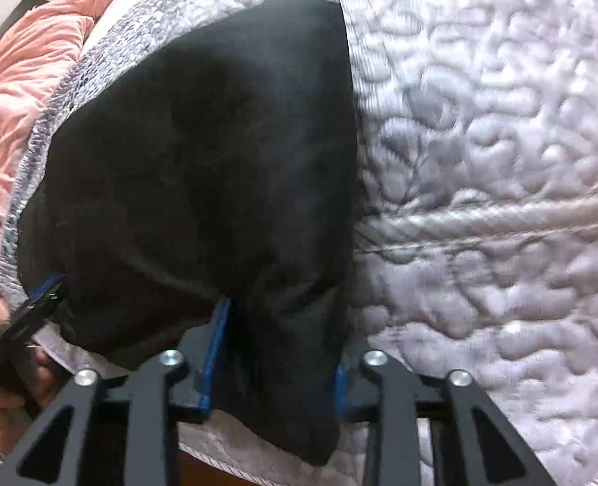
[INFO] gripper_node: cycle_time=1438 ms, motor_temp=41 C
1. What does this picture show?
A gripper with two black jaws is at a piece of black fabric lying on a shiny, light grey-purple quilted cover.
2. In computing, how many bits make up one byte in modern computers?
Eight bits
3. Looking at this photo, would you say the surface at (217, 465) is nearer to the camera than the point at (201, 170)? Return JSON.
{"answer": false}
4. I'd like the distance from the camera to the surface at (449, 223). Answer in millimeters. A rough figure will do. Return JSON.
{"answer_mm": 116}
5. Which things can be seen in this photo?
A black piece of fabric, a quilted cover, some pinkish-orange fabric, a black gripper with blue on its tips, and part of another dark tool with a hand at the left edge.
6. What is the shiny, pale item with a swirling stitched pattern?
It is a quilted bed cover or blanket.
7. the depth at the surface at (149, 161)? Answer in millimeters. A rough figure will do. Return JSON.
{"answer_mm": 122}
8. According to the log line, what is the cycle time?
1438 ms
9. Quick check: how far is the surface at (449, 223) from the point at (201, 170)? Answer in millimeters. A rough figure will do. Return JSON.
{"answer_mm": 110}
